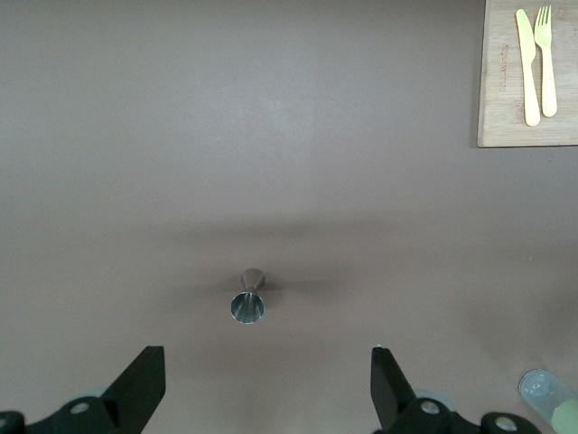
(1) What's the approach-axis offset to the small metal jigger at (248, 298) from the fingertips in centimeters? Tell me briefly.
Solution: 32.3 centimetres more.
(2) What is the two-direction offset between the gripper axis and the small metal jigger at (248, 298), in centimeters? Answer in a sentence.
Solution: Shift 5.2 centimetres to the left and 7.6 centimetres down.
